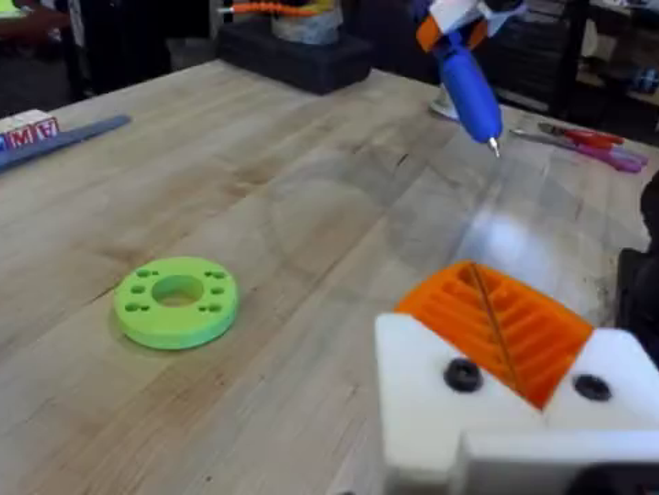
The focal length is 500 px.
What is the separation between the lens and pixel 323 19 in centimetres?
84.2

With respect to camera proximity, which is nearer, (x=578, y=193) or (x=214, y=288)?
(x=214, y=288)

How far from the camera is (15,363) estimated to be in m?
0.34

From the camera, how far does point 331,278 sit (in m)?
0.45

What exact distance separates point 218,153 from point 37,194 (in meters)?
0.20

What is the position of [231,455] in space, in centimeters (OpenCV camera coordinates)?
(-5.9, 12.5, 30.2)

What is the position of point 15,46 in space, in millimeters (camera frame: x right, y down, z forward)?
(-1972, -1266, 3253)

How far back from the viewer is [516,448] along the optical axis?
0.08m

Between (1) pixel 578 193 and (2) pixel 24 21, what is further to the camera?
(2) pixel 24 21

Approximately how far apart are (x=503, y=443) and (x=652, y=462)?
0.081ft

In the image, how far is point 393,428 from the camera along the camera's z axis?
97 millimetres

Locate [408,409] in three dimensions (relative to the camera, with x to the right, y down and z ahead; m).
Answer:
(0.016, 0.033, 0.101)

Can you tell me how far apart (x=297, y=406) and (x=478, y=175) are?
1.427 feet

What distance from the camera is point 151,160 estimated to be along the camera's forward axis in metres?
0.59

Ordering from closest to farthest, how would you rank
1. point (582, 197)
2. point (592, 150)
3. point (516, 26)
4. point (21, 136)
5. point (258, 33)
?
point (21, 136)
point (582, 197)
point (592, 150)
point (258, 33)
point (516, 26)

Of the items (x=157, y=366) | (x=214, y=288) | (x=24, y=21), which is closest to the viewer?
(x=157, y=366)

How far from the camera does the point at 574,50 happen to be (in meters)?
1.55

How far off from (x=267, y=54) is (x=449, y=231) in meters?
0.49

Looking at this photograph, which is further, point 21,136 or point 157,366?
point 21,136

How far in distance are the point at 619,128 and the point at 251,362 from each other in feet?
6.16

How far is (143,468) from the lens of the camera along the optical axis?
0.954ft

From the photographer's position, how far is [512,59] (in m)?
1.67

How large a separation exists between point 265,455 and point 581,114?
1.89 meters
